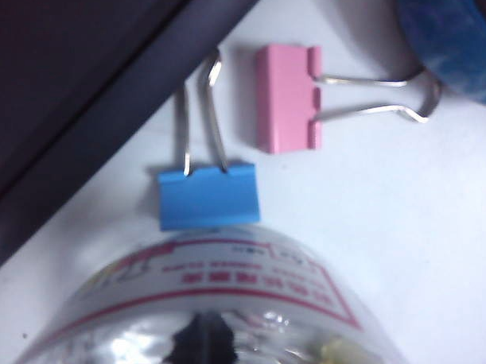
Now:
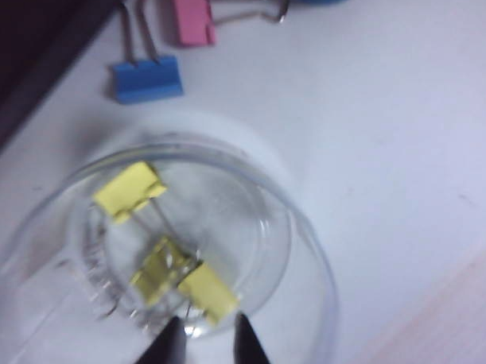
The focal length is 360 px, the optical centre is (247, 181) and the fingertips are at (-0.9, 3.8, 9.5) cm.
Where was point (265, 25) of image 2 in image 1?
[398, 122]
